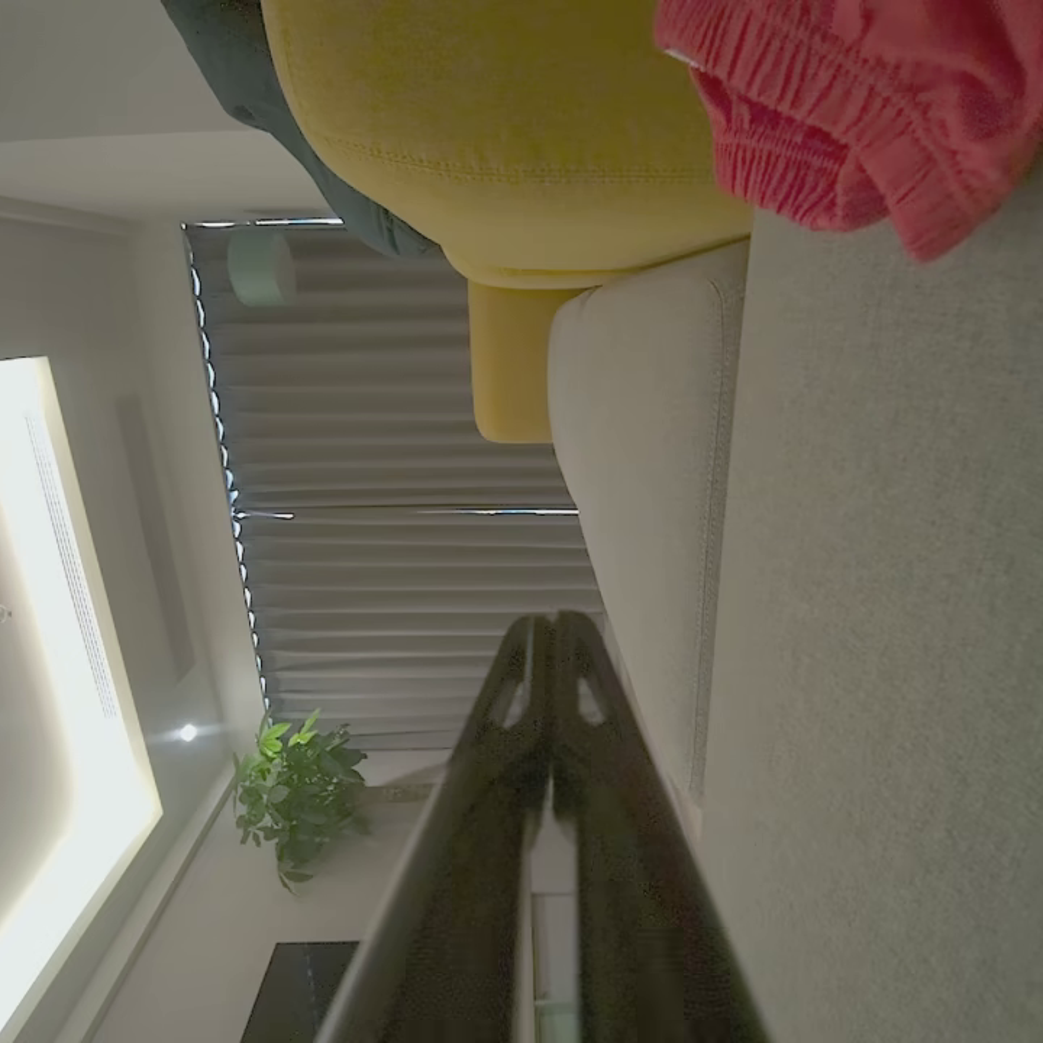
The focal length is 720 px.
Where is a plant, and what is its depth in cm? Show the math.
Position in the image: (299, 788)
Endpoints: (240, 837), (351, 746)
Span in pixels = sqrt((351 - 240)**2 + (837 - 746)**2) = 144 px
Real span ~ 74.4 cm
Depth = focal length * real span / span in pixels = 720 * 74.4 / 144 = 372.0 cm
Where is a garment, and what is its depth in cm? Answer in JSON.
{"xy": [893, 102], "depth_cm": 13.9}
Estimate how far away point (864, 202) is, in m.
0.161
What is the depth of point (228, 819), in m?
3.926
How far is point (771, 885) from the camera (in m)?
0.328
